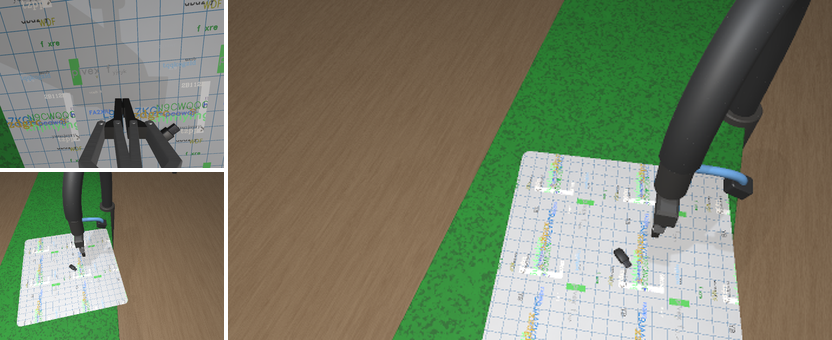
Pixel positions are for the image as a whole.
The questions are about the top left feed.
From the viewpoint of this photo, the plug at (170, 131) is 20 cm away.
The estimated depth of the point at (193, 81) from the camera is 18 cm.
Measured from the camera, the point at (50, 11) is 16 cm away.
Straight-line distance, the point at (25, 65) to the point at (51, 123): 9 cm.
